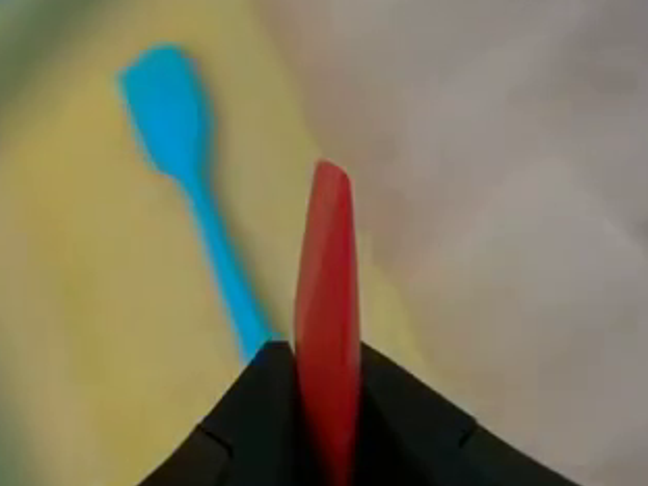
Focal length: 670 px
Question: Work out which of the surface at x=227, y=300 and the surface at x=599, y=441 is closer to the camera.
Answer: The surface at x=599, y=441 is the nearer one.

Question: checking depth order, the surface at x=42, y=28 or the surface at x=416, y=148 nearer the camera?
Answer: The closer one is the surface at x=416, y=148.

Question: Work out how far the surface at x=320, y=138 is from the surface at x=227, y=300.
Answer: That's roughly 0.080 m.

